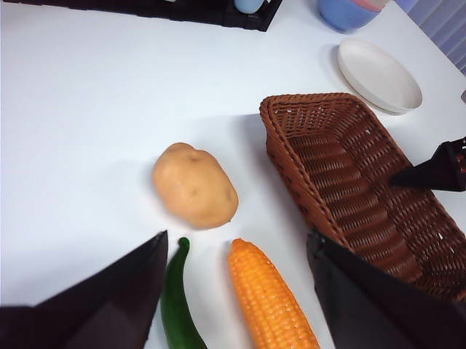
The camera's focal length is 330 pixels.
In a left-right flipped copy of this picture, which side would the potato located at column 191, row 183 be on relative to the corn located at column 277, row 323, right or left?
right
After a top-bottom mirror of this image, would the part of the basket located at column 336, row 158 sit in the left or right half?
right
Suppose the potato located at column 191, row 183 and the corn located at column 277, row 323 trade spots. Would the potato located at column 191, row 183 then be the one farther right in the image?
yes
